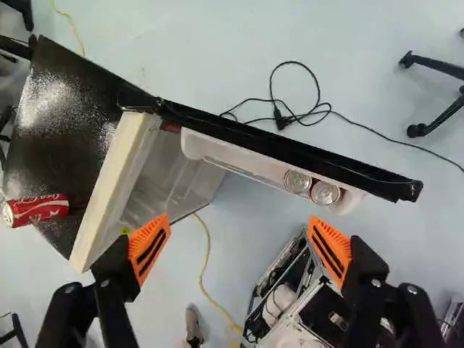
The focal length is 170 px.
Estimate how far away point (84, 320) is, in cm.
10.3
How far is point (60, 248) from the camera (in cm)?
44.2
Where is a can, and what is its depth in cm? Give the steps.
Pixel: (297, 183)
Opposite edges: (284, 178), (308, 186)
Size in the image = √((308 - 284)² + (186 - 178)²) = 25 px
Real size ≈ 5.1 cm
Distance = focal length × real size / size in the image = 170 × 5.1 / 25 = 34.7 cm
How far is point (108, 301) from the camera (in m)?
0.094
